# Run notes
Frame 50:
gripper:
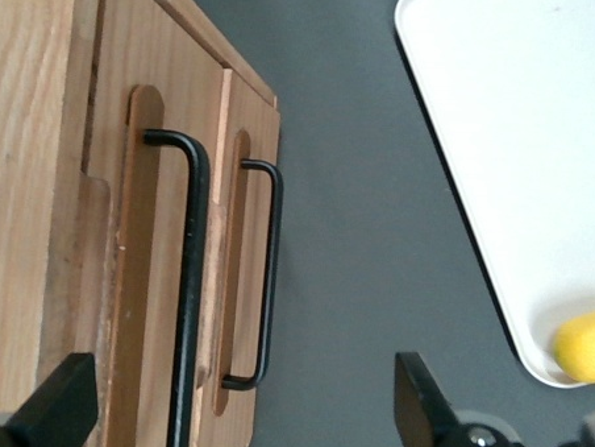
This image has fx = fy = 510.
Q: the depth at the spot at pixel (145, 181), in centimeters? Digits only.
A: 23.3
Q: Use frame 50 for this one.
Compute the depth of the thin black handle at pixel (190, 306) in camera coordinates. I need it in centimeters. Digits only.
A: 22.7
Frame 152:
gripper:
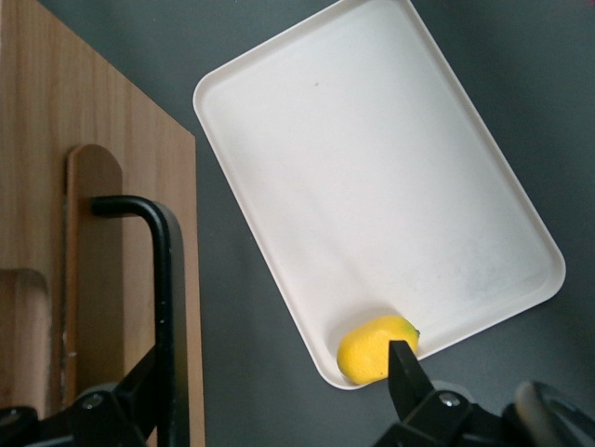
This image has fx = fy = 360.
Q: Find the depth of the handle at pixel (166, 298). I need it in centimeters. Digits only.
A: 12.8
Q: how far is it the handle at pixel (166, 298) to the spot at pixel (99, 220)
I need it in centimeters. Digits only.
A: 5.3
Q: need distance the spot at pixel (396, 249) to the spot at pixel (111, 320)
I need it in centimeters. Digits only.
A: 29.1
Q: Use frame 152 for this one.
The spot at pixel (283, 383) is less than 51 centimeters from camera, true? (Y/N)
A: Y
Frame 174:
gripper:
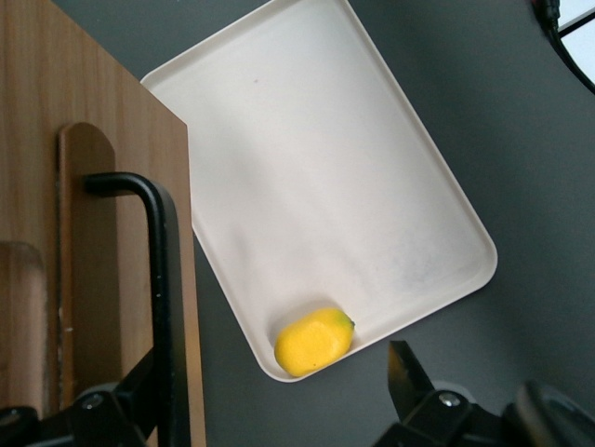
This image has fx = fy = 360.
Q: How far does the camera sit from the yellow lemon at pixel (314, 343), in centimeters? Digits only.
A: 33.5
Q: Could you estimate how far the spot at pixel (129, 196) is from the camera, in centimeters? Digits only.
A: 17.2
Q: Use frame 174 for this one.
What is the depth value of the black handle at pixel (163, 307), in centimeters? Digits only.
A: 12.5
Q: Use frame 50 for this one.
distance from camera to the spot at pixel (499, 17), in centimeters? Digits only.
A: 46.0
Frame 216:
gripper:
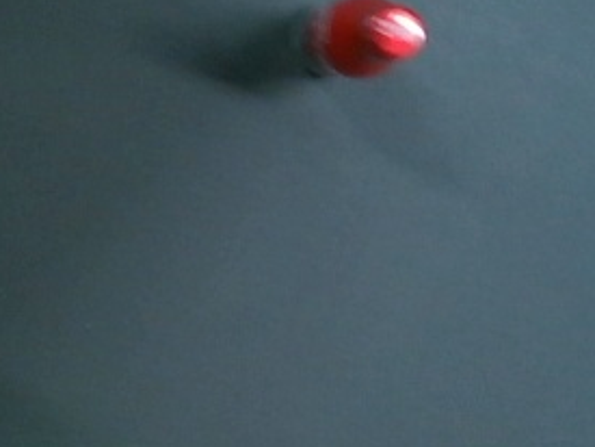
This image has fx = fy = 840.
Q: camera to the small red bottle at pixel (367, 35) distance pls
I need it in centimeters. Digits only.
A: 46.4
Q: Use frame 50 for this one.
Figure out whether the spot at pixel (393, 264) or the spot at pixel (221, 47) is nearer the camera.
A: spot at pixel (221, 47)
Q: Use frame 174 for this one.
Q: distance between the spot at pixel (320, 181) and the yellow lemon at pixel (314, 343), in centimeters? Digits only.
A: 16.8
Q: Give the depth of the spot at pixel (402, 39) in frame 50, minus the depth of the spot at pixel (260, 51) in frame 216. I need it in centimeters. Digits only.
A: -16.3
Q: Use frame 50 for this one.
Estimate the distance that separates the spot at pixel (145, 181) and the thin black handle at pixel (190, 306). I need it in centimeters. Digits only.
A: 6.1
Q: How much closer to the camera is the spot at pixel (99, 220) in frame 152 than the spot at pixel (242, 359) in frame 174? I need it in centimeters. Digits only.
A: 23.5
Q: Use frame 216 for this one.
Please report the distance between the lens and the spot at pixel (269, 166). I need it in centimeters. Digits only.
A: 64.9
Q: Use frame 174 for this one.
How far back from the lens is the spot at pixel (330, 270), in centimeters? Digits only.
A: 38.2
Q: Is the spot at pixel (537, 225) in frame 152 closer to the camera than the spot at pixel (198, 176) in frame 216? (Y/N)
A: Y
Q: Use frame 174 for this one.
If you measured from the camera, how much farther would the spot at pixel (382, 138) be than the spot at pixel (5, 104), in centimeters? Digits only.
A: 26.4
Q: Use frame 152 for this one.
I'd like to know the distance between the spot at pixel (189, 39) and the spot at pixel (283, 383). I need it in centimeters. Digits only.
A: 41.4
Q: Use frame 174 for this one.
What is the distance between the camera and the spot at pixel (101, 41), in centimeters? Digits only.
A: 43.9
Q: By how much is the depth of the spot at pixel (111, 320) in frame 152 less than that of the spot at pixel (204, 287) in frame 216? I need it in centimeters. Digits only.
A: 50.8
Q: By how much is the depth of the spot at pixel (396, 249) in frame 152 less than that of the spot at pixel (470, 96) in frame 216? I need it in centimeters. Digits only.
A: 28.9
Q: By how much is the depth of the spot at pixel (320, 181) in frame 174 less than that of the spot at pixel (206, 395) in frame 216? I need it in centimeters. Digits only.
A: 28.6
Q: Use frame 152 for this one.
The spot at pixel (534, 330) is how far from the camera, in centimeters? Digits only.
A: 35.6
